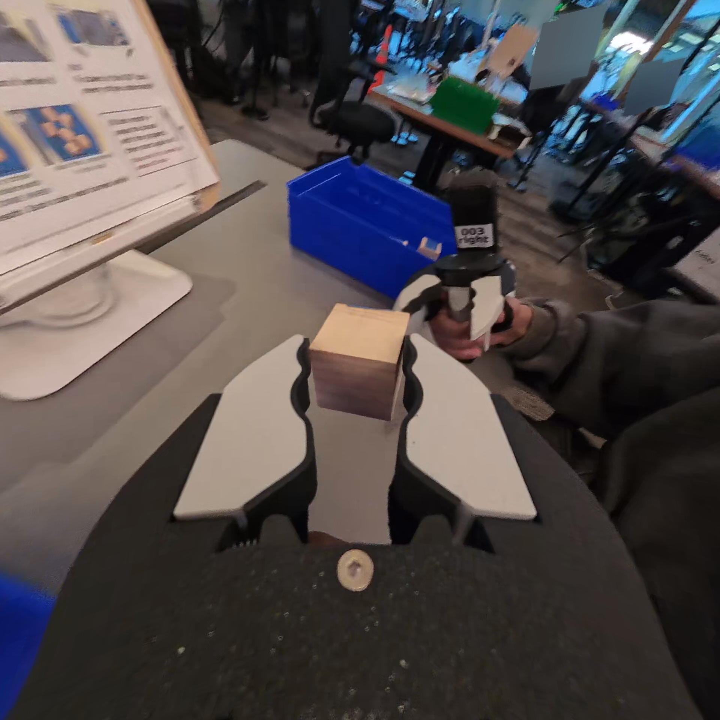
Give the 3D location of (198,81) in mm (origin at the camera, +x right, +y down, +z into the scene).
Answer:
(-1460, -2516, 2733)

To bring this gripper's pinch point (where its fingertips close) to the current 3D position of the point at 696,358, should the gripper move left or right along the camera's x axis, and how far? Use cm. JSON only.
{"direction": "right", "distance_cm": 43.0}

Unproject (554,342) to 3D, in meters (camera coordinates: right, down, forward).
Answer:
(0.294, -0.026, 0.457)

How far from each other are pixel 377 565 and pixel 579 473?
0.514 metres

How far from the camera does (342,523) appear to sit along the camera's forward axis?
0.291 meters

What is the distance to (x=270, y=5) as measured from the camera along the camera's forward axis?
2.548 meters

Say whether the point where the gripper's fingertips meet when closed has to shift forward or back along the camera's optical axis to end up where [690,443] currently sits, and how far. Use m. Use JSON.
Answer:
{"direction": "forward", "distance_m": 0.194}

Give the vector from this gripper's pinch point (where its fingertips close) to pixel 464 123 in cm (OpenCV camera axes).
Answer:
(49.9, -111.6, 129.7)

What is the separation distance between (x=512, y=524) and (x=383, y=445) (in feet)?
0.984

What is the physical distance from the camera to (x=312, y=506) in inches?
11.56

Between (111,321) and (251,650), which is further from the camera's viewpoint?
(111,321)

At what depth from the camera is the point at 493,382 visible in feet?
1.546

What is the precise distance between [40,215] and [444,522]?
33.2cm

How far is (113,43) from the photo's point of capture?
259 millimetres

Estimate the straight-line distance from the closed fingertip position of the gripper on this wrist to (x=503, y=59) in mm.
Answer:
2725

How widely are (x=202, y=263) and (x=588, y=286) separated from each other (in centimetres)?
288.1

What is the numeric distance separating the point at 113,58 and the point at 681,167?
3013 millimetres

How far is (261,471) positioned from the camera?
2.72 inches

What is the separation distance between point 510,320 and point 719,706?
0.377 m

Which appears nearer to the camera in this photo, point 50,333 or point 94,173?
point 94,173

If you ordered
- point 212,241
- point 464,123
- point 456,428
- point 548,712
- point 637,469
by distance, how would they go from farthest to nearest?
point 464,123 > point 212,241 > point 637,469 > point 456,428 > point 548,712

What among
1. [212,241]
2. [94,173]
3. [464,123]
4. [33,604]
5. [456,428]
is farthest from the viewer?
[464,123]

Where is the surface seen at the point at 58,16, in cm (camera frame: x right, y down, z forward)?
(-22.6, -25.8, 22.7)

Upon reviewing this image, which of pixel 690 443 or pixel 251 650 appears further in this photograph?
pixel 690 443

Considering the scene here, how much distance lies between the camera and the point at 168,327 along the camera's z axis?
37.3cm

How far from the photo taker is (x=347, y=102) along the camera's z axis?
6.665 feet

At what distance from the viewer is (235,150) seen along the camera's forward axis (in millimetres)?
708
